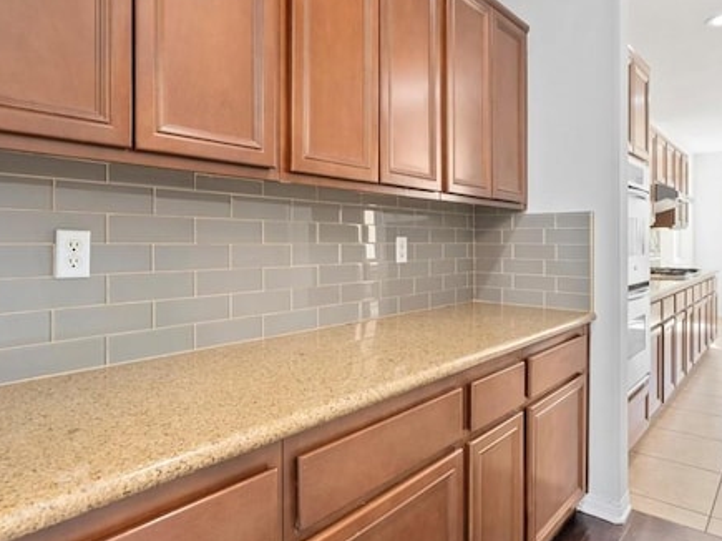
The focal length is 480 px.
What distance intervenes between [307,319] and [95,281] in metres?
0.67

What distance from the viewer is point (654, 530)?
6.42 ft

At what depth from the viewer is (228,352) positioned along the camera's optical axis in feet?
4.69

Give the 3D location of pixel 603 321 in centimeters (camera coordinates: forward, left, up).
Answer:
(204, -108, -22)

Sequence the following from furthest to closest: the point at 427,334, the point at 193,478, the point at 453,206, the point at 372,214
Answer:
the point at 453,206
the point at 372,214
the point at 427,334
the point at 193,478

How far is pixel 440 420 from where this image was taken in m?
1.27

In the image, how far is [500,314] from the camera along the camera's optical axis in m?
2.07

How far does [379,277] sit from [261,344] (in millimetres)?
622

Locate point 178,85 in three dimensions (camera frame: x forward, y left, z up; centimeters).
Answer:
(109, 39, 41)

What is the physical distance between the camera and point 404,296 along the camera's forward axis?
2.10 metres

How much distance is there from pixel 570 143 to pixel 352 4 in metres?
1.21

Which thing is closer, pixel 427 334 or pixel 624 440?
pixel 427 334

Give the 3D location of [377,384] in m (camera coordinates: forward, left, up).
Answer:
(1.11, -0.04, -0.26)

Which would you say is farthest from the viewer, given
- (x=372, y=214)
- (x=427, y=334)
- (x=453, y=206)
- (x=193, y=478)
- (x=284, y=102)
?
(x=453, y=206)

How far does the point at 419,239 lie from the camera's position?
7.08 feet

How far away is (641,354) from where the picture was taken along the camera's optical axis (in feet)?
8.04

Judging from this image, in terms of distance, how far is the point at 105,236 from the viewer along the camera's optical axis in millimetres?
1266

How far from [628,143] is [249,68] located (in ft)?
5.71

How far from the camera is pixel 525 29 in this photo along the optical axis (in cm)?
218

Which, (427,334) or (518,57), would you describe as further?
(518,57)

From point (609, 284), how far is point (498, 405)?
0.92 metres

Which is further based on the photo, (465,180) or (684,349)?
(684,349)

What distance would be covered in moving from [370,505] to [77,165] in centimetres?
105
